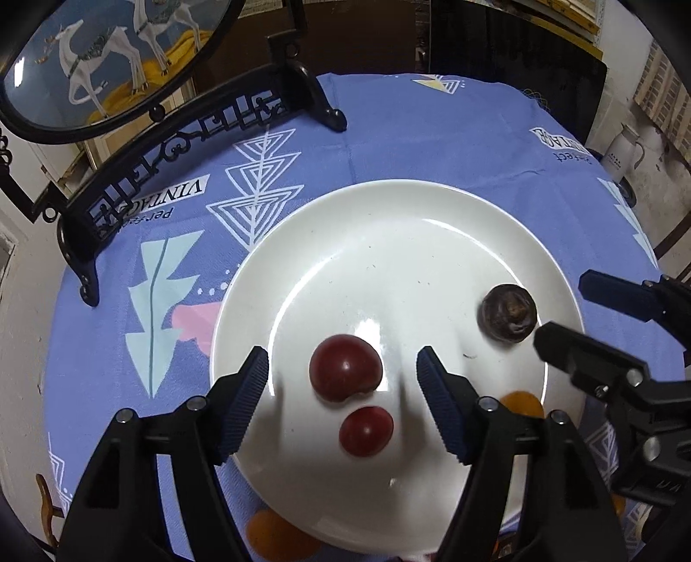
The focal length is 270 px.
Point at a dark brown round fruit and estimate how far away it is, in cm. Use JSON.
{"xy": [344, 363], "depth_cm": 12.9}
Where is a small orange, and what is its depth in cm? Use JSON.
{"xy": [521, 403], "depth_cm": 11.5}
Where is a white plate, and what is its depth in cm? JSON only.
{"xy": [394, 264], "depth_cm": 19.2}
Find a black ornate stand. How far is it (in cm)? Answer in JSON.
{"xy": [272, 92], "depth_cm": 26.7}
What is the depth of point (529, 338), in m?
0.16
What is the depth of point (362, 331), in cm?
17.4
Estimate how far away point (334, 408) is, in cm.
15.2
